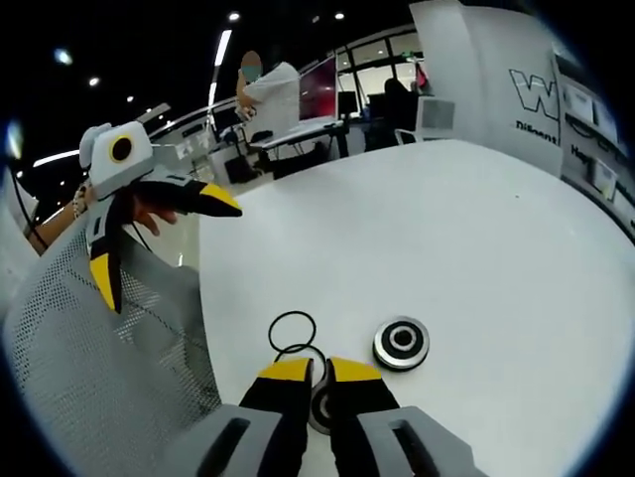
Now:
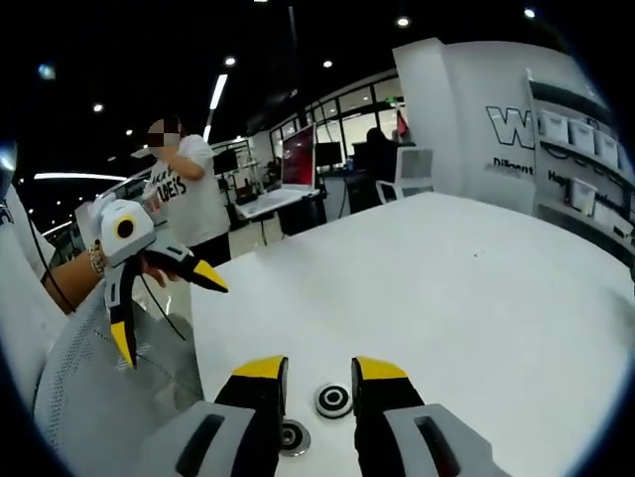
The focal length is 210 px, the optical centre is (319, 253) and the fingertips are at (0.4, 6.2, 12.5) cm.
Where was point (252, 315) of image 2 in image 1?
[270, 244]
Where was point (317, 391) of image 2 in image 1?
[374, 331]
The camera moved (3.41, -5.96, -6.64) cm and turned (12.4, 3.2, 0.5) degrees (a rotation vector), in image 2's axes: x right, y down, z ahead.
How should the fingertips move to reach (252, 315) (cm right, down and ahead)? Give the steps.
Match in image 1: (270, 244)
Lens distortion: too large to triangulate
Estimated depth ≈ 34.9 cm
Right of the camera ≈ -12.0 cm
Down from the camera ≈ 11.1 cm
Offset = (right, down, depth) − fingertips = (-12.0, 11.1, 34.9) − (0.4, 6.2, 12.5) = (-12.4, 4.9, 22.4) cm
Between the fingers? no
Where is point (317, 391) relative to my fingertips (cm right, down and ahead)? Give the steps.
Match in image 1: (374, 331)
Lens distortion: too large to triangulate
Estimated depth ≈ 19.6 cm
Right of the camera ≈ -0.3 cm
Down from the camera ≈ 15.2 cm
Offset = (right, down, depth) − fingertips = (-0.3, 15.2, 19.6) − (0.4, 6.2, 12.5) = (-0.7, 9.0, 7.1) cm
Between the fingers? no
